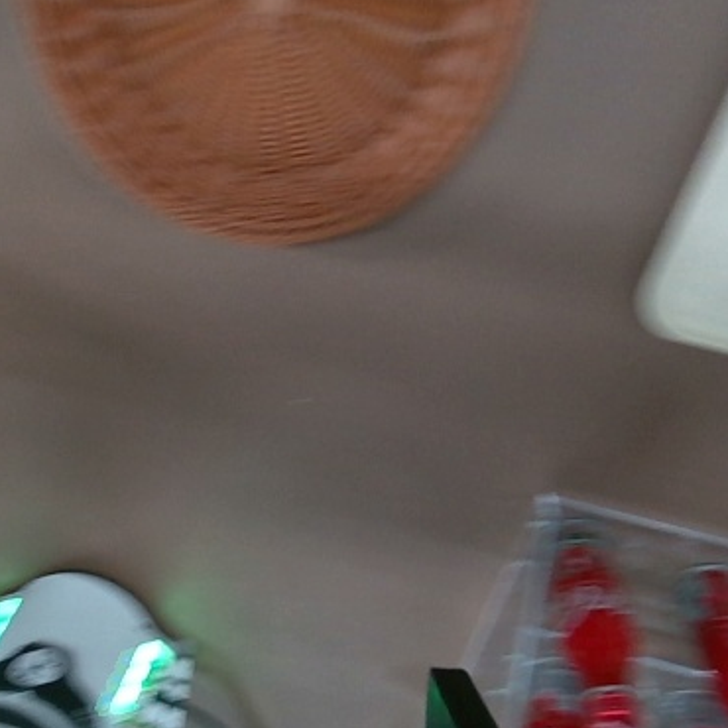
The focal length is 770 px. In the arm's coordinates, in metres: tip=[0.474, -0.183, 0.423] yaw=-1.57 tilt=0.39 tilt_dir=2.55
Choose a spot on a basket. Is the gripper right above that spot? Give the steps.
Basket: at (280, 93)
Going straight down, the gripper lands at: (378, 230)
Error right in the picture: about -0.067 m
Error up in the picture: about 0.088 m
Picture right, in the arm's axes = (cos(yaw), sin(yaw)) = (cos(-1.57), sin(-1.57)) = (0.001, -1.000)
Picture up, in the arm's axes = (-sin(yaw), cos(yaw)) = (1.000, 0.001)
Move = error right * picture right + error up * picture up = -0.067 * (0.001, -1.000) + 0.088 * (1.000, 0.001) = (0.088, 0.067) m
Goal = tip + move = (0.474, -0.183) + (0.088, 0.067) = (0.562, -0.116) m
Length of the move = sqrt(0.088^2 + 0.067^2) = 0.111 m
Lined up (within 0.02 m)? 0.111 >= 0.02, so no
